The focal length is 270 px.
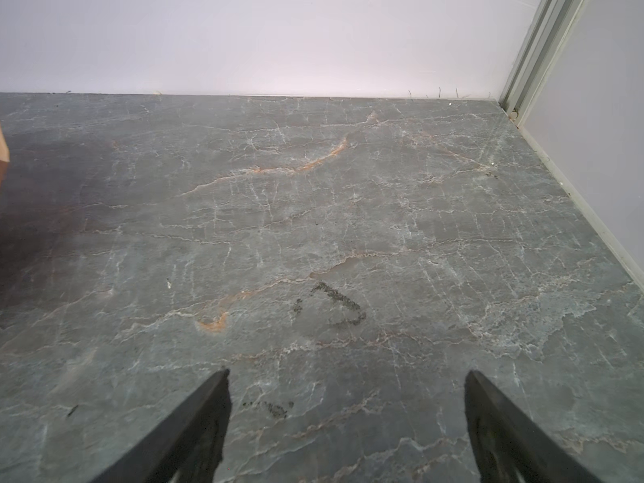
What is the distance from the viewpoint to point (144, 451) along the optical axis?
0.067 metres

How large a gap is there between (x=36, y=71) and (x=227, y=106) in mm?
277

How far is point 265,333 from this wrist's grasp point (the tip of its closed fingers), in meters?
0.094

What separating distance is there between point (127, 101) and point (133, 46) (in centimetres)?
7.0

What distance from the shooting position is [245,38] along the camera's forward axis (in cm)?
35.9

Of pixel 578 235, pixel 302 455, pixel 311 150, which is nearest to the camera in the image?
pixel 302 455

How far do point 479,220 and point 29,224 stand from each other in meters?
0.378

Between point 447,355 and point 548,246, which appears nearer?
point 447,355

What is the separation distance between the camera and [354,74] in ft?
1.250

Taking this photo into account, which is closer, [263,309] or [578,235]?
[263,309]

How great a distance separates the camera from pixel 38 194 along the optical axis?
0.874 feet

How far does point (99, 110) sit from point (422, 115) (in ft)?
1.340

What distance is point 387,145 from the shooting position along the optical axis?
0.297m

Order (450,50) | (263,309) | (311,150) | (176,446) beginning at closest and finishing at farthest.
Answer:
(176,446)
(263,309)
(311,150)
(450,50)

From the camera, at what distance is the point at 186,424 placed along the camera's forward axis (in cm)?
7.6

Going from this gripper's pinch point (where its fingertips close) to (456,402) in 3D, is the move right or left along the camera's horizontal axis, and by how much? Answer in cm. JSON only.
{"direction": "right", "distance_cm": 6.9}

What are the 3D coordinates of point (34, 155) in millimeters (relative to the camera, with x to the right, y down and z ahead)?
(-293, -83, 302)

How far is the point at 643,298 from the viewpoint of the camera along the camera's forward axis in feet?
0.581

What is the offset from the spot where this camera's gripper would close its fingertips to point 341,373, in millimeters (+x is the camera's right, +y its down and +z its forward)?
(5, 26, 66)

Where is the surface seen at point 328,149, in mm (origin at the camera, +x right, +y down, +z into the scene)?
(9, -95, 295)

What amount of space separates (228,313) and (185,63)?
0.358 meters

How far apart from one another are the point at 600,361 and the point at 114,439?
0.279m

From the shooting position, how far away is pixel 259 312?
0.616 ft

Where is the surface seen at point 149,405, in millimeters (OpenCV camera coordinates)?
(-93, 84, 160)

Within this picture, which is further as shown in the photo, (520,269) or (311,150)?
(311,150)

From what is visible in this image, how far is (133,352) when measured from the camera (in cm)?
17.7

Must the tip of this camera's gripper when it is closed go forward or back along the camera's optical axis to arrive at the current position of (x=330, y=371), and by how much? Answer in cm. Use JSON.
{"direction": "forward", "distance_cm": 6.7}
